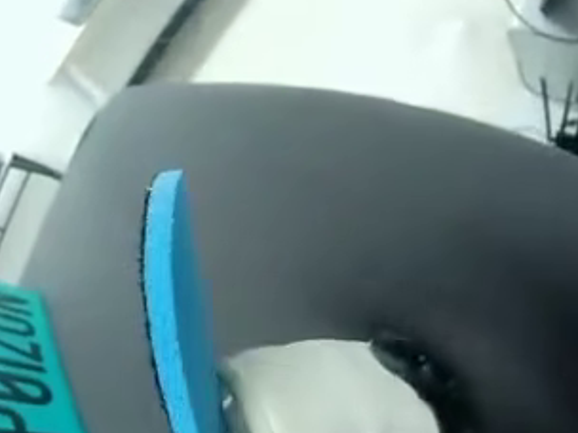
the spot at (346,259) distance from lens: 0.24 m
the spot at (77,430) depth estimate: 0.32 m
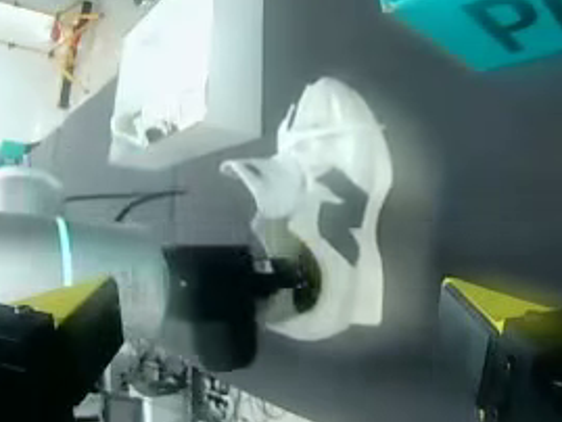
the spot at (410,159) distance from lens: 0.44 m
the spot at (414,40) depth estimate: 0.44 m
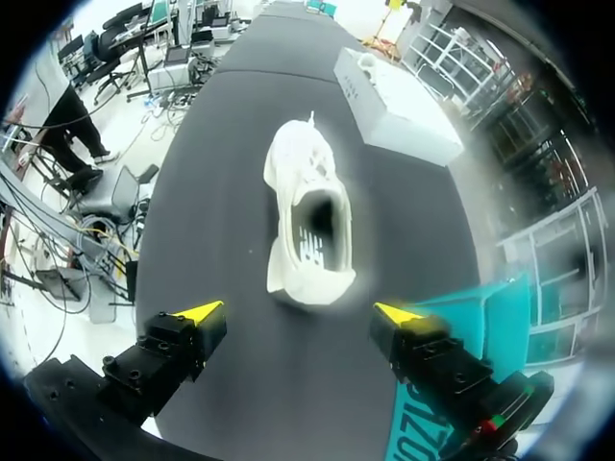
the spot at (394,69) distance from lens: 0.48 m
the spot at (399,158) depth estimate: 0.41 m
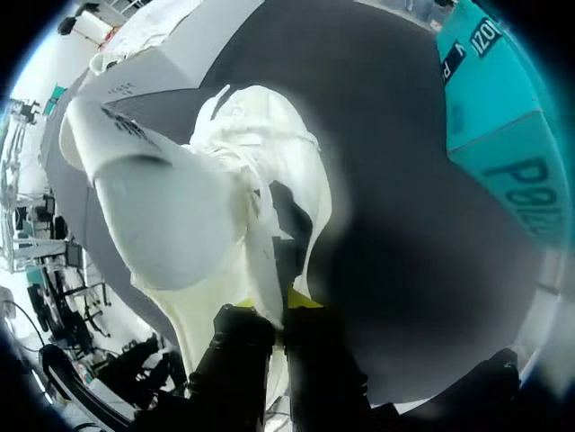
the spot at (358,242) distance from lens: 0.18 m
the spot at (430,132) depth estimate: 0.16 m
